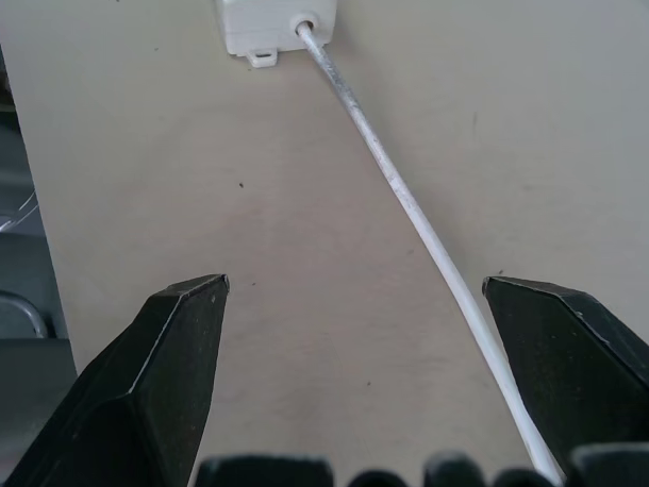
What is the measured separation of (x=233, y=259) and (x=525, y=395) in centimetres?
12.6

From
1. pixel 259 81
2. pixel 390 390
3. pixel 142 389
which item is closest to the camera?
pixel 142 389

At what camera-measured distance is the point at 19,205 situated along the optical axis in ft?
1.48

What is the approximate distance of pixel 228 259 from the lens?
0.18 meters

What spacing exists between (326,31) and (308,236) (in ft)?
0.36

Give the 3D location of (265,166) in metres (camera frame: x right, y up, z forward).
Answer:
(-0.029, 0.037, 0.204)

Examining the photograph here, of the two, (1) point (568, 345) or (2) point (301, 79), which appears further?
(2) point (301, 79)

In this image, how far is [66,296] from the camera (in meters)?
0.17

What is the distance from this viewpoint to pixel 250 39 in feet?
0.68

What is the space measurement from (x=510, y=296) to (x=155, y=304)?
2.90 inches

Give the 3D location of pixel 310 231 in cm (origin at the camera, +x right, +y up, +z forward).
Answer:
(-0.7, 0.6, 19.2)

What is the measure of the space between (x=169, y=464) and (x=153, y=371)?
0.02 m

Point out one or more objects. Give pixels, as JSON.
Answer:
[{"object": "cord", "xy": [402, 195]}]

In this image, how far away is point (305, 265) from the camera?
183mm

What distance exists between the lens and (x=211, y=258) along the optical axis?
0.587ft

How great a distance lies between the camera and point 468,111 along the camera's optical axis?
0.798 feet

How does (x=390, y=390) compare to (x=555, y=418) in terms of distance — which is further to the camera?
(x=390, y=390)

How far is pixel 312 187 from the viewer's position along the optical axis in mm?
202
